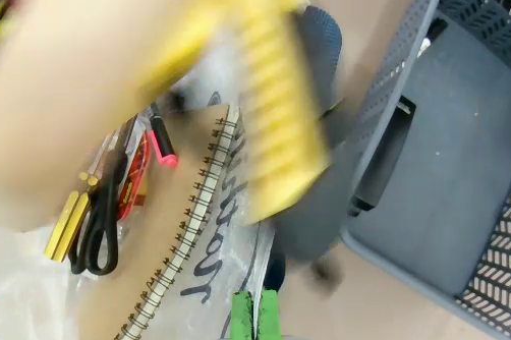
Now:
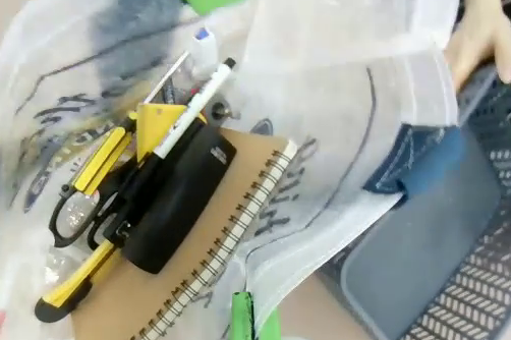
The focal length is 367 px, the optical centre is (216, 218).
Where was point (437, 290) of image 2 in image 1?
[492, 218]
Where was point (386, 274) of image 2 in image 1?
[428, 213]
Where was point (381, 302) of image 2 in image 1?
[431, 246]
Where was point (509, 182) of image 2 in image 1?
out of view
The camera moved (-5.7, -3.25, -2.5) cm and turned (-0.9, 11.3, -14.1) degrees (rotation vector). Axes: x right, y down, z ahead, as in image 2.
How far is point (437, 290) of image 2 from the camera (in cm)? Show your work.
In image 1: (492, 218)
Lens distortion: too large to triangulate
Depth by eye: about 42.7 cm
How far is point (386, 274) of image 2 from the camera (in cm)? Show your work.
In image 1: (428, 213)
Lens distortion: too large to triangulate
Depth by eye: about 41.4 cm
